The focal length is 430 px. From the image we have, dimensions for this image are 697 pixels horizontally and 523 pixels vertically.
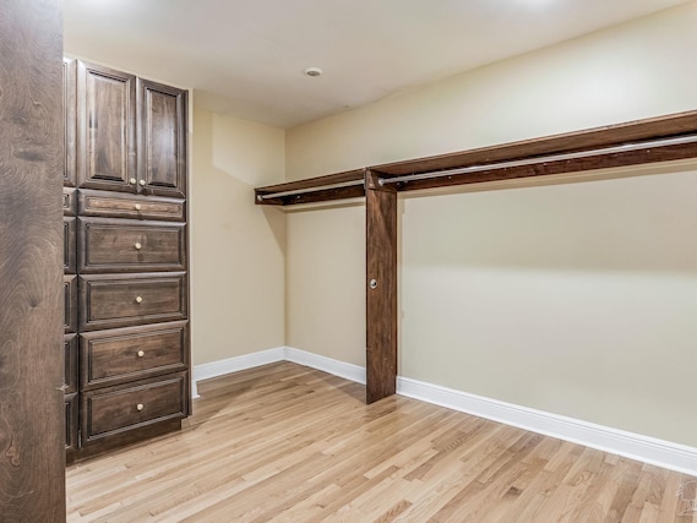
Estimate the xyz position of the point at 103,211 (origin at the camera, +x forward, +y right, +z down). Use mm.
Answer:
(2481, -1414, -290)

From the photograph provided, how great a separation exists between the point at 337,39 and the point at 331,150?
151cm

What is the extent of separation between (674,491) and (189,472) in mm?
2463

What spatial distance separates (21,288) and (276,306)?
3.69 metres

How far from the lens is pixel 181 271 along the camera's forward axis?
2804 millimetres

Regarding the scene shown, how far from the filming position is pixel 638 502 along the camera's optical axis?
78.4 inches

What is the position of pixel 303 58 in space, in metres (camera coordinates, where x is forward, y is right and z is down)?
(2.84, -0.30, -1.35)

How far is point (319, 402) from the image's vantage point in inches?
131

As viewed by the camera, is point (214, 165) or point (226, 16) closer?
point (226, 16)

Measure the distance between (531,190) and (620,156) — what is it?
1.75 ft

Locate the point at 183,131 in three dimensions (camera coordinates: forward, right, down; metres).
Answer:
(2.82, -1.09, -0.85)

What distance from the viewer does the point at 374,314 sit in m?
3.27

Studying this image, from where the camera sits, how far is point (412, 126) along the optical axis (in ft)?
11.2

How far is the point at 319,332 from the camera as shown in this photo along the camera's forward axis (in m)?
4.28

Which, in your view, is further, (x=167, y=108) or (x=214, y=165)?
(x=214, y=165)

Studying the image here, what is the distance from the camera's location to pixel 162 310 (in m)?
2.72

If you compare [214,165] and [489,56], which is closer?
[489,56]

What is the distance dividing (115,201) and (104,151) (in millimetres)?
292

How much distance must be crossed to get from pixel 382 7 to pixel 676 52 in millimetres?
1575

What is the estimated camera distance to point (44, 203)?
0.91 m

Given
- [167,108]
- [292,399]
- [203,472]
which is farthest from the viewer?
[292,399]

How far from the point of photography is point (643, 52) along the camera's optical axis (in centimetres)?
234

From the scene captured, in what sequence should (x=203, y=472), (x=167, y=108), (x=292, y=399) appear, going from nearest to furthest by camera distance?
(x=203, y=472), (x=167, y=108), (x=292, y=399)
